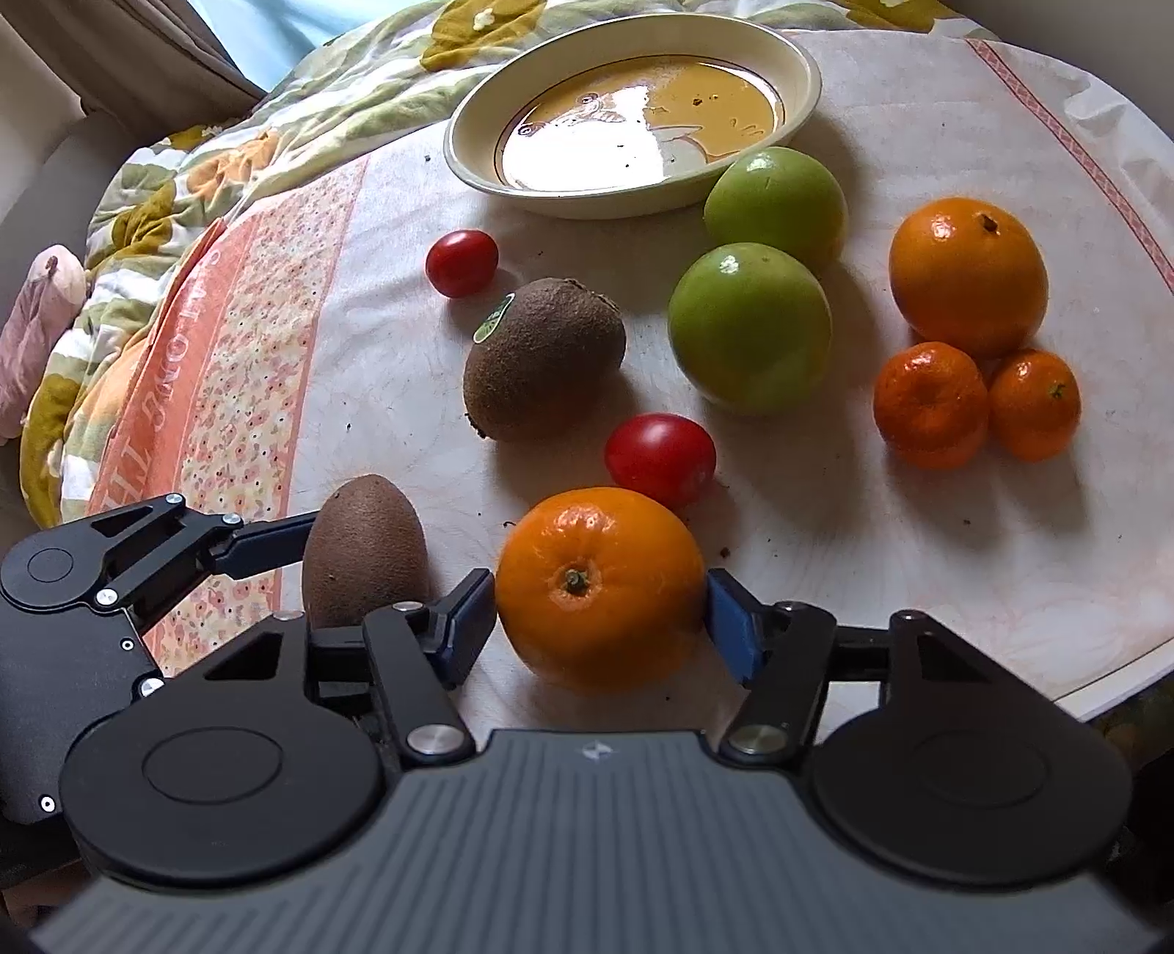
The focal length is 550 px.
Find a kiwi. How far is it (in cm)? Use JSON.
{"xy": [548, 349], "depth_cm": 17.3}
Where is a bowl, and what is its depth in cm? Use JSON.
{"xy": [540, 137], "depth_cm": 27.8}
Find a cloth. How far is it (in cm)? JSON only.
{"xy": [397, 74], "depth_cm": 78.0}
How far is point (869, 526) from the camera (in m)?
0.159
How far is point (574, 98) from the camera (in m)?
0.289
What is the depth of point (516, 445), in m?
0.206
